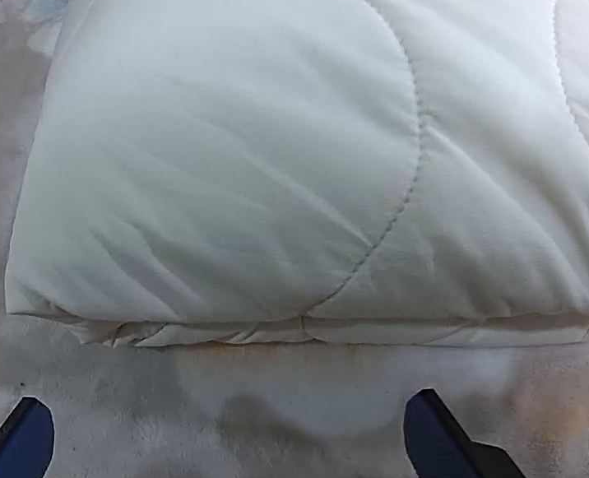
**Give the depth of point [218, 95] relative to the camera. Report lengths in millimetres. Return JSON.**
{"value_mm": 105}

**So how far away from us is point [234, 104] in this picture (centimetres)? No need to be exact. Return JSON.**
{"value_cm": 10}

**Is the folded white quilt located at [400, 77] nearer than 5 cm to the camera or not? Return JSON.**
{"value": false}

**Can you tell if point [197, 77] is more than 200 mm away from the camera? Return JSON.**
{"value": false}

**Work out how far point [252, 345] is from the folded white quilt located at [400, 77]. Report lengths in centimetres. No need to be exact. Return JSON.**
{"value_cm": 11}

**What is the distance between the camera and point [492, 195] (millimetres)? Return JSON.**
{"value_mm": 102}

